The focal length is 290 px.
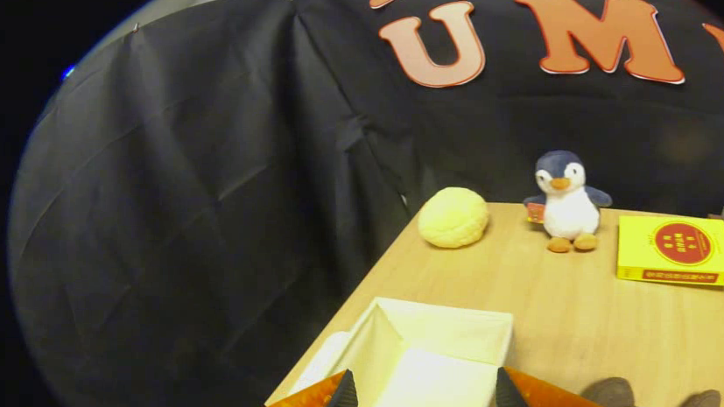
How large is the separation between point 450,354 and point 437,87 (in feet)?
2.683

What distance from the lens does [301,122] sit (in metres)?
1.023

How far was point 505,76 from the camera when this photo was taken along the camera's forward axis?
2.052 ft

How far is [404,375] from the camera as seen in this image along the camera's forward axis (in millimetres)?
380

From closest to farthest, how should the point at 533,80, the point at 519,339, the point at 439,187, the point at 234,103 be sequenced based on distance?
the point at 519,339 → the point at 533,80 → the point at 234,103 → the point at 439,187

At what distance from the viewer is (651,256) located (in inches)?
12.08

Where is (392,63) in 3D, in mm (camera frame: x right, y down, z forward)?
(71, -543, 853)

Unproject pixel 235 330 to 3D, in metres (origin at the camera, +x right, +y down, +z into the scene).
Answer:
(-0.428, 0.429, 0.775)

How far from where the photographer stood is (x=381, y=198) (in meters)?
1.188

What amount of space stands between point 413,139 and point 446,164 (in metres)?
0.163

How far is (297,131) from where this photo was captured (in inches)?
40.45

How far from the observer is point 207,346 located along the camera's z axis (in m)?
0.689

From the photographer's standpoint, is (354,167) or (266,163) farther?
(354,167)

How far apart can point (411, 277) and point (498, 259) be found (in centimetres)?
21.3

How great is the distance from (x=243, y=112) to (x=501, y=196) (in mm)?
918

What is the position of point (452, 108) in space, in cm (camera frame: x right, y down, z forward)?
(25.7, -35.0, 81.8)

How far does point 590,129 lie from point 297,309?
112.4 cm

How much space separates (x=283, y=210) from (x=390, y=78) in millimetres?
626

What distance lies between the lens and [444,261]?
64.6 cm

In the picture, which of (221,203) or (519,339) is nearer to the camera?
(519,339)

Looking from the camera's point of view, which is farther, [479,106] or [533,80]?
[479,106]

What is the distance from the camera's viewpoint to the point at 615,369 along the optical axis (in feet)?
0.715

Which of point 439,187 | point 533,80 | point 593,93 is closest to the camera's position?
point 593,93
